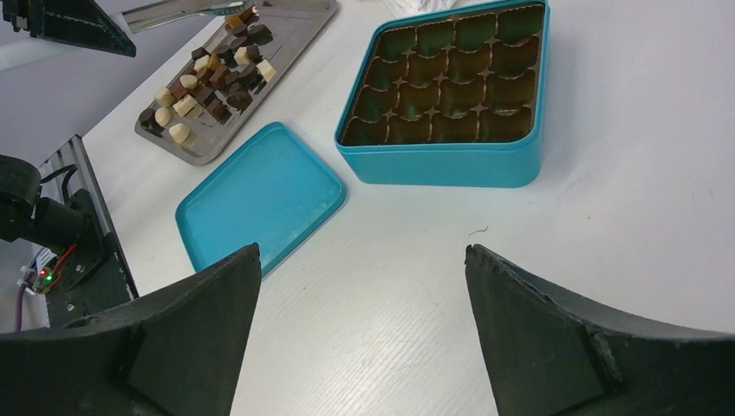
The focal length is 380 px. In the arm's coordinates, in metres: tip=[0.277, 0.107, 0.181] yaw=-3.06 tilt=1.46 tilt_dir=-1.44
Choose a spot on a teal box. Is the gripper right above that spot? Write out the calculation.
Teal box: at (439, 126)
Going straight down, the gripper lands at: (445, 344)
Offset right in the picture ≈ 0.023 m
Offset up in the picture ≈ 0.184 m
Picture right, in the arm's axes = (cos(yaw), sin(yaw)) = (cos(-3.06), sin(-3.06)) = (-0.997, -0.082)
Picture up, in the arm's axes = (-sin(yaw), cos(yaw)) = (0.082, -0.997)
Move = offset right * picture right + offset up * picture up = 0.023 * (-0.997, -0.082) + 0.184 * (0.082, -0.997) = (-0.008, -0.185) m
Target = tip + move = (0.277, 0.107) + (-0.008, -0.185) = (0.269, -0.078) m
Length of the move = sqrt((-0.008)^2 + (-0.185)^2) = 0.185 m
Lined up (within 0.02 m)? 0.185 >= 0.02, so no
